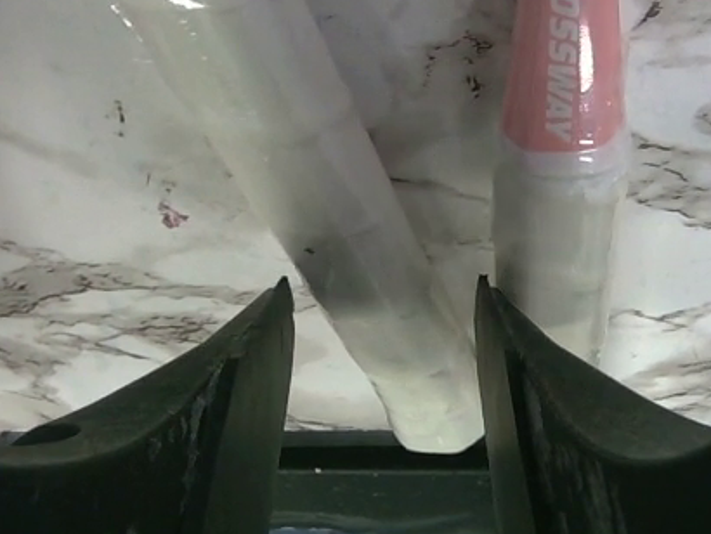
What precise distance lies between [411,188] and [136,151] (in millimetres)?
62

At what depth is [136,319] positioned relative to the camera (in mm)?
205

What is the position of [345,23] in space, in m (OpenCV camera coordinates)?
(-0.002, -0.044, 0.121)

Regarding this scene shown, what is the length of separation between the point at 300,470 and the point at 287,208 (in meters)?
0.18

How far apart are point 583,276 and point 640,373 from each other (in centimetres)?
8.5

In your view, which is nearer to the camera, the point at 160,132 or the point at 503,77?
the point at 503,77

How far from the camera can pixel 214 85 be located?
10.8cm

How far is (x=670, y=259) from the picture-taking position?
157 mm

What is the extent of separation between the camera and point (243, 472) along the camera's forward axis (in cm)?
10.8

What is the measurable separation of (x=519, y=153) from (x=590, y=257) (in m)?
0.03

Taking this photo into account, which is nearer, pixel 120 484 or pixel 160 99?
pixel 120 484

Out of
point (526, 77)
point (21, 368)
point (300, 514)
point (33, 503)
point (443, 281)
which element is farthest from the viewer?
point (300, 514)

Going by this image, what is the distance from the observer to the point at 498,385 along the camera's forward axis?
11.1cm

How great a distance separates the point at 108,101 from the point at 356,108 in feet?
0.17

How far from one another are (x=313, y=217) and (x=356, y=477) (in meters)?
0.17

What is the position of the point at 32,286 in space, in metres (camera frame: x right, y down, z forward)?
(-0.090, 0.005, 0.198)

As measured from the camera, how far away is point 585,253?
12.2 centimetres

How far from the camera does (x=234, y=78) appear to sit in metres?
0.11

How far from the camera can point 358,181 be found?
126 mm

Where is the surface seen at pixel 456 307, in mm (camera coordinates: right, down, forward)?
(27, 11, 181)

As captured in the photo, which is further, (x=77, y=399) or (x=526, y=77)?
(x=77, y=399)

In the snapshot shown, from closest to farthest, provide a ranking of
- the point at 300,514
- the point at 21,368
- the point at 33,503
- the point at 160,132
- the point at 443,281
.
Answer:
the point at 33,503 < the point at 160,132 < the point at 443,281 < the point at 21,368 < the point at 300,514

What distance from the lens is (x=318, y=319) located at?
19.4 cm
